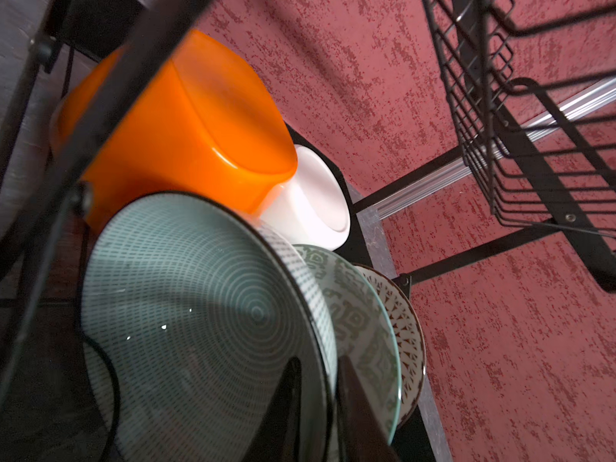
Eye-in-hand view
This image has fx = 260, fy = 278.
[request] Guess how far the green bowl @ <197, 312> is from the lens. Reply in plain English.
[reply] The photo places the green bowl @ <197, 312> at a depth of 12.6 cm.
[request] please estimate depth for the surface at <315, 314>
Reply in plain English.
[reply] Measured from the camera, the surface at <315, 314> is 7.1 cm away.
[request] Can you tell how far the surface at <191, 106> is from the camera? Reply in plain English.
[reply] By my estimate, the surface at <191, 106> is 10.6 cm from the camera.
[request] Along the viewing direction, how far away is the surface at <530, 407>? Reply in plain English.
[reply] Relative to the camera, the surface at <530, 407> sits at a depth of 44.5 cm.
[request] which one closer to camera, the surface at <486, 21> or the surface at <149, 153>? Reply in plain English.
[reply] Weighing the surface at <486, 21> against the surface at <149, 153> for camera distance, the nearer is the surface at <486, 21>.
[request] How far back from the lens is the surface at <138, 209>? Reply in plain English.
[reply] From the viewpoint of this photo, the surface at <138, 209> is 9.9 cm away.
